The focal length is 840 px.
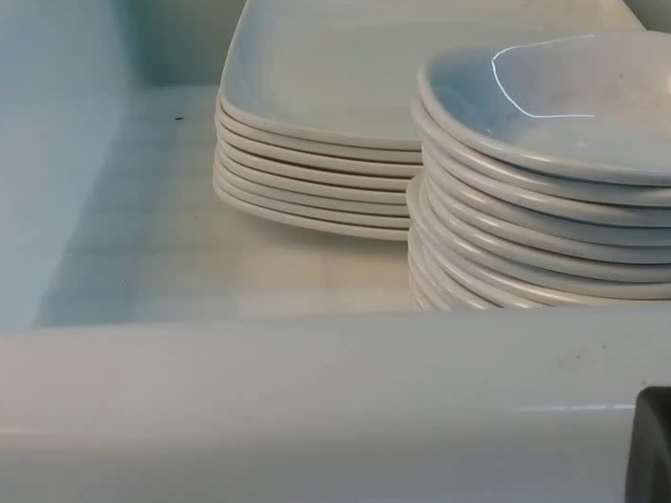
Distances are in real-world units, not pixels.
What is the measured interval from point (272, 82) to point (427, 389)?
32.0cm

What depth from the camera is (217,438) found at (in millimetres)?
142

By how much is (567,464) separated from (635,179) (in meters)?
0.105

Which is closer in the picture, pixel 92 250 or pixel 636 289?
pixel 636 289

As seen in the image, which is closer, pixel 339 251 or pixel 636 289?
pixel 636 289

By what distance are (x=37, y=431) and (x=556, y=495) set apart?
87 mm

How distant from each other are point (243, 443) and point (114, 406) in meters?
0.023

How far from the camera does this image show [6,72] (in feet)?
1.283

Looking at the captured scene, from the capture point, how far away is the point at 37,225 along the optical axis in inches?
16.28

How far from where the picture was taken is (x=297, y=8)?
0.510 metres

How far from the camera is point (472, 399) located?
143 millimetres

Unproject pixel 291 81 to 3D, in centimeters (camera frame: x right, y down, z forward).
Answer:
(-2.3, -8.9, 44.1)

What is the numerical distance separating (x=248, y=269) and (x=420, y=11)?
0.210 m

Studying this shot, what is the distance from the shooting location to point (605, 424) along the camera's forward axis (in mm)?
140

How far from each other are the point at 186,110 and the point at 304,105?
17.8 centimetres

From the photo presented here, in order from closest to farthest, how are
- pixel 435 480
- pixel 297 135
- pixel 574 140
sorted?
pixel 435 480, pixel 574 140, pixel 297 135

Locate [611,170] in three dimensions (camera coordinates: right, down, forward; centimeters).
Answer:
(7.4, -2.2, 22.3)

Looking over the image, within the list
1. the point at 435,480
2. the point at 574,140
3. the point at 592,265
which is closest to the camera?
the point at 435,480

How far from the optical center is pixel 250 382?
0.486 ft

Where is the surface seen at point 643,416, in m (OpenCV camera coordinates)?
(0.039, 0.021, 0.107)

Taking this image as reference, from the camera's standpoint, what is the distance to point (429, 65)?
281mm

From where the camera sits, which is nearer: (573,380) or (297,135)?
(573,380)

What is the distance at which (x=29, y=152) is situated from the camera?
41.2 cm
